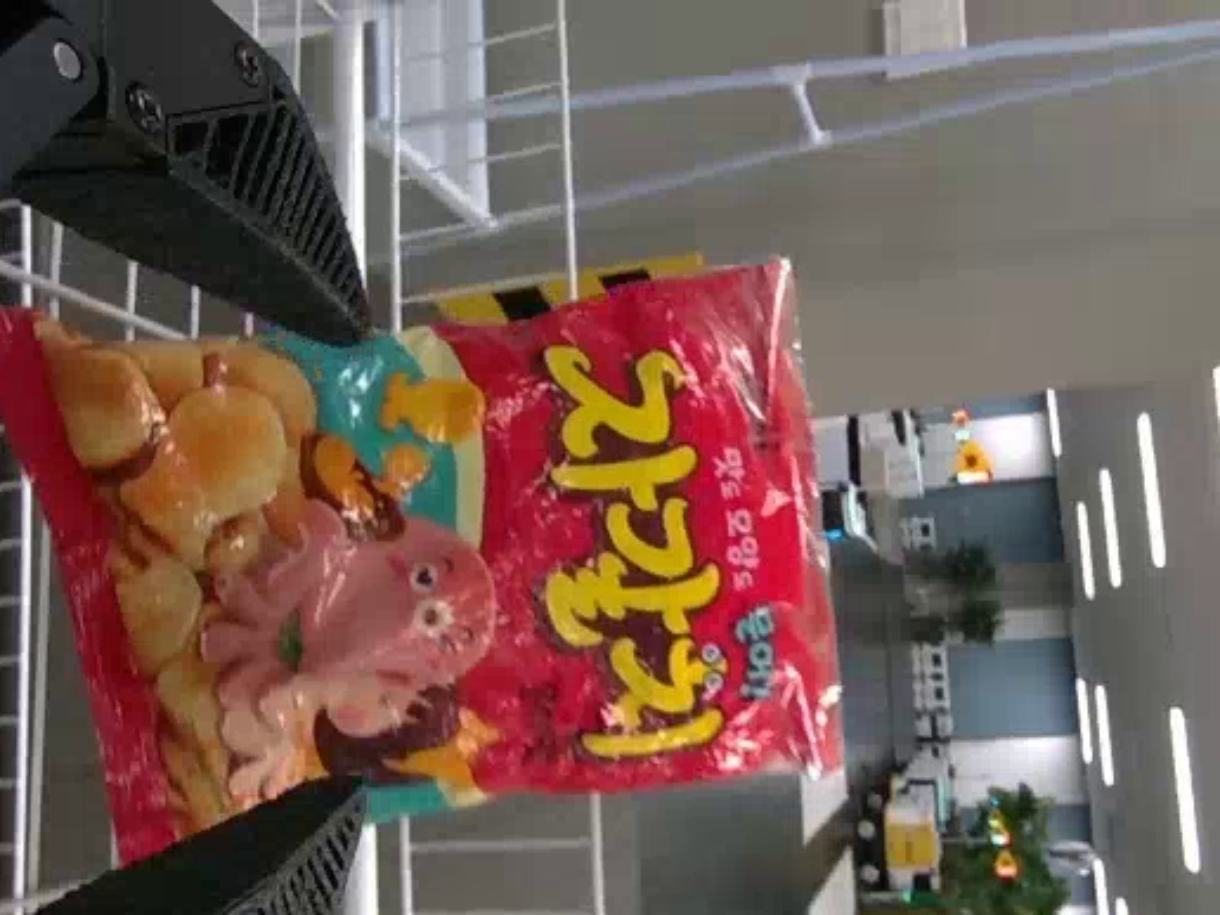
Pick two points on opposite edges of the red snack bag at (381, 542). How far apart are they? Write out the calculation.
Actual size ≈ 21.9 cm
Endpoints: (67, 582), (813, 489)
Size in the image = √((813 − 67)² + (582 − 489)²) = 752 px
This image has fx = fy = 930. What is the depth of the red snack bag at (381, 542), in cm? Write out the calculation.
Distance = focal length × actual size ÷ size in the image = 930 × 21.9 ÷ 752 = 27.1 cm
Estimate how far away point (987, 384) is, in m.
1.93
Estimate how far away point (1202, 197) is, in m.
1.25
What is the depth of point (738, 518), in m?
0.29
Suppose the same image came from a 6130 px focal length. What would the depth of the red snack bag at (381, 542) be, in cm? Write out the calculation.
Distance = focal length × actual size ÷ size in the image = 6130 × 21.9 ÷ 752 = 178.5 cm
